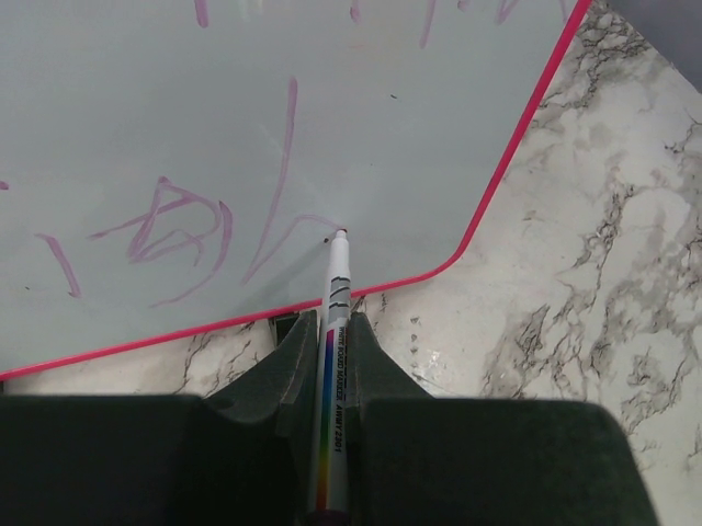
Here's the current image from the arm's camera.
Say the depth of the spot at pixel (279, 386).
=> 8 cm.
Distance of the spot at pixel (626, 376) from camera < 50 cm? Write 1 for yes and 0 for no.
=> 1
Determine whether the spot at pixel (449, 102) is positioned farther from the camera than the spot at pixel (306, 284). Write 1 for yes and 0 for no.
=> 0
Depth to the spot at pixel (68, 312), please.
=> 17 cm.
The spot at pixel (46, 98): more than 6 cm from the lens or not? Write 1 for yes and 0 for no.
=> 1
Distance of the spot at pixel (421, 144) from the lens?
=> 17 cm.
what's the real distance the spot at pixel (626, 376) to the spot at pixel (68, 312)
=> 34 cm.
